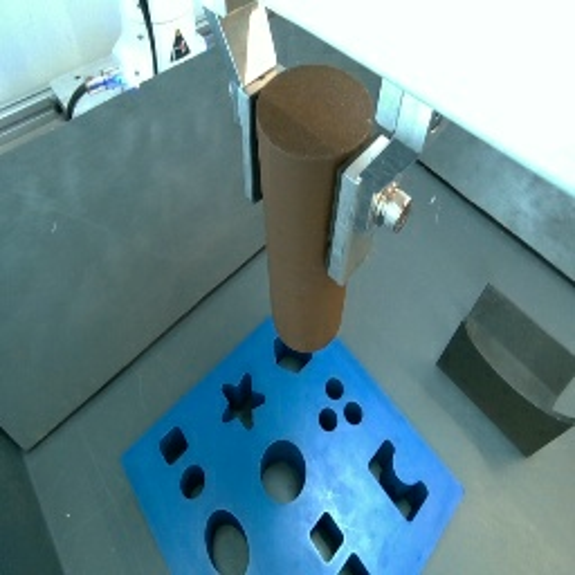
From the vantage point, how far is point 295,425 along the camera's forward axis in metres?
0.344

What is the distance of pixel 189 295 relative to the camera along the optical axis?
0.458m

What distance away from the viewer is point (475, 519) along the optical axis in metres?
0.356

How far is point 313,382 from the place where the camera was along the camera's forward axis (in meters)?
0.366

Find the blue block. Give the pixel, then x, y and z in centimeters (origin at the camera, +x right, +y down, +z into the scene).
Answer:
[234,450], at (-4.4, 11.4, 33.2)

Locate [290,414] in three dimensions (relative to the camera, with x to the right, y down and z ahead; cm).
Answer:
(1.0, 9.3, 34.9)

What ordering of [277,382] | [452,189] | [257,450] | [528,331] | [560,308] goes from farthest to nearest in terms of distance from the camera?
[452,189]
[560,308]
[528,331]
[277,382]
[257,450]

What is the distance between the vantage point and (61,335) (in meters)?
0.376

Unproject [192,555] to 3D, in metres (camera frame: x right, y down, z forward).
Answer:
(-0.074, 0.166, 0.291)

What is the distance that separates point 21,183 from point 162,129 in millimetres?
151

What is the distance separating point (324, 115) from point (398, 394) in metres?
0.348

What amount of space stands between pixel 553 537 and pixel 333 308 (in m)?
0.352

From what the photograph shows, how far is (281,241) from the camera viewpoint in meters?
0.143

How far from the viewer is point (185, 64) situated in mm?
417

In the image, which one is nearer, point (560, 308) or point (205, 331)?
point (205, 331)

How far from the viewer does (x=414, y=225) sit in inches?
21.63

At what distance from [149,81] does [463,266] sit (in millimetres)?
461

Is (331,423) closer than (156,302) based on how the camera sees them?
Yes
